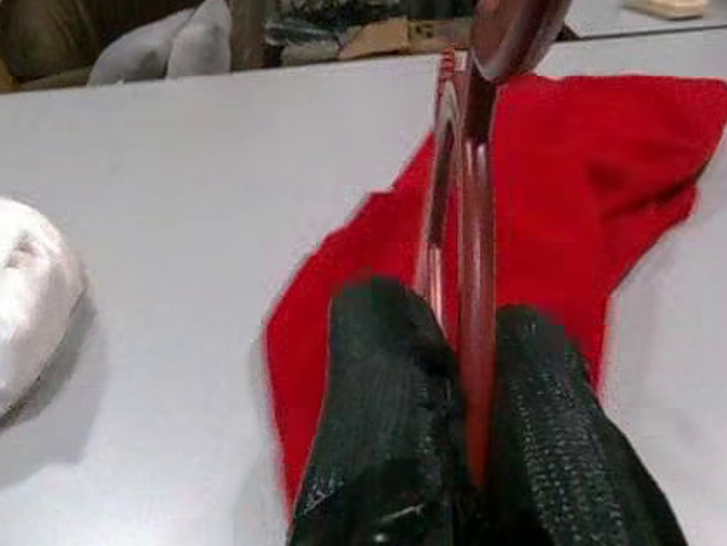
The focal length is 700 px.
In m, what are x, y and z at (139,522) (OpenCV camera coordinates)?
(-0.083, 0.092, 0.266)

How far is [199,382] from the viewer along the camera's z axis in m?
0.331

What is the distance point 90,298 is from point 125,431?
127 millimetres

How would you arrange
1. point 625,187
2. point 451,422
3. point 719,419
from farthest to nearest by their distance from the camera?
1. point 625,187
2. point 719,419
3. point 451,422

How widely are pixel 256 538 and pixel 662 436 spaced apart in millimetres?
157

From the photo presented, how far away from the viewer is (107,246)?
1.522ft

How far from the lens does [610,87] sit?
545 millimetres

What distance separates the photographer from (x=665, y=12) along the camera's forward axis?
0.803m

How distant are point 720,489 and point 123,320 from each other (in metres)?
0.297

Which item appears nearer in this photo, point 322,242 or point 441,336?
point 441,336

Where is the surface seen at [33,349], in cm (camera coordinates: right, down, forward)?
(-14.5, 3.4, 31.9)

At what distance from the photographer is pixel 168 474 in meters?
0.285

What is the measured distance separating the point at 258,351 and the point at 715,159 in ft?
1.099

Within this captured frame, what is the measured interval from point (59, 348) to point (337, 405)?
1.124ft

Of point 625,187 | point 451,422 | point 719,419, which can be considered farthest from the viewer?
point 625,187

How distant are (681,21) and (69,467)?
782 mm

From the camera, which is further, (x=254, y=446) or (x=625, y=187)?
(x=625, y=187)

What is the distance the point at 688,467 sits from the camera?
25.3 centimetres

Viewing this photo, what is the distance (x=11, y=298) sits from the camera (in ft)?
1.063

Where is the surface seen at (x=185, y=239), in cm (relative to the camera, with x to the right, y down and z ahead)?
(-11.4, -2.1, 45.8)

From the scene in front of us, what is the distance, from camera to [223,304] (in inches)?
15.18

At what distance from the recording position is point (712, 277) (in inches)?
13.82

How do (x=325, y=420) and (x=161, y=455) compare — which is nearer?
(x=325, y=420)
